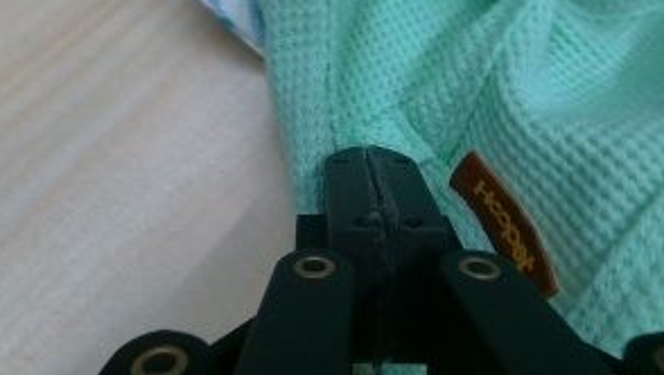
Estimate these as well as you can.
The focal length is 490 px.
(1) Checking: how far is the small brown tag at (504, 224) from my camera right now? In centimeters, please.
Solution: about 9.4 centimeters
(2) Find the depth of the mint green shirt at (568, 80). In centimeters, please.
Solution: about 10.8 centimeters
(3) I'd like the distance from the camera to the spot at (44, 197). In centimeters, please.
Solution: about 11.0 centimeters
